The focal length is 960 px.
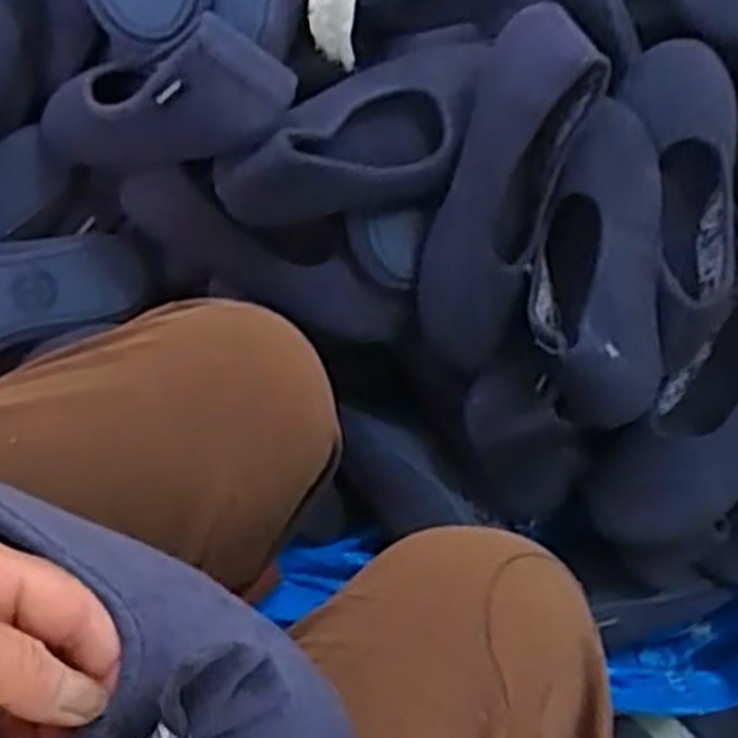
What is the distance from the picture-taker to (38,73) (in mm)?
793

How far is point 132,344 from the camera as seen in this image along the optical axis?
0.413 metres

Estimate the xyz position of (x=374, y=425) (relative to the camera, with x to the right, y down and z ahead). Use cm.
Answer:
(0.3, 4.8, 81.5)

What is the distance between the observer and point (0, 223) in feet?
2.595

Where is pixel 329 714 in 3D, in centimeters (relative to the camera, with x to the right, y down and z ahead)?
(-1.3, 11.2, 30.3)

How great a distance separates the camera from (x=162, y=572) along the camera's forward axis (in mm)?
331

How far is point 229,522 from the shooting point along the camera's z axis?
0.408m

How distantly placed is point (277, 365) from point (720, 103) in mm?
510

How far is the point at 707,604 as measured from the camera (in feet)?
2.644

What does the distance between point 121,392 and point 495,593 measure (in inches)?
6.77

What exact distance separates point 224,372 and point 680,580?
1.733 feet

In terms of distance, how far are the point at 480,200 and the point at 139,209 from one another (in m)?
0.266

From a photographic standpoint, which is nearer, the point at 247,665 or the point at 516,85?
the point at 247,665

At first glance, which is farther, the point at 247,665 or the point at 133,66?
the point at 133,66

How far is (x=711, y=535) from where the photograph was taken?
74.5 centimetres

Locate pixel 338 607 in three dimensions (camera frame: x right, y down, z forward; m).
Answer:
(-0.012, 0.095, 0.377)

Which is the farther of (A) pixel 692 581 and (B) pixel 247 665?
(A) pixel 692 581

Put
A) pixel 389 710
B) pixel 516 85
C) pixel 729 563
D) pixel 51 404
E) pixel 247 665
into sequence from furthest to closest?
pixel 729 563 > pixel 516 85 > pixel 51 404 > pixel 389 710 > pixel 247 665

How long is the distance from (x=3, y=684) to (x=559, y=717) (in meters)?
0.211

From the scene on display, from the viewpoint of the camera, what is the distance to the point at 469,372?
758mm

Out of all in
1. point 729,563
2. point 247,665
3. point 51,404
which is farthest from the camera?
point 729,563

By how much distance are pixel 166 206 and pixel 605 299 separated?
33.8 centimetres

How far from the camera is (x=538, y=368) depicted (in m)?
0.741
